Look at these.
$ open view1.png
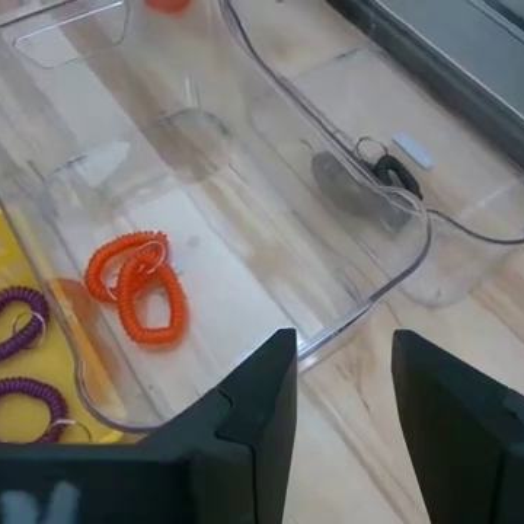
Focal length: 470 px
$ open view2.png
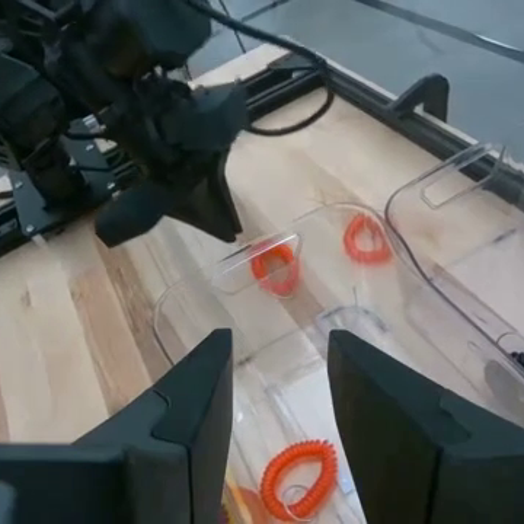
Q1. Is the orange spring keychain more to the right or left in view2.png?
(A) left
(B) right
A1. B

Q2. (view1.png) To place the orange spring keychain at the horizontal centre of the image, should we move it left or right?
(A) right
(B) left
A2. A

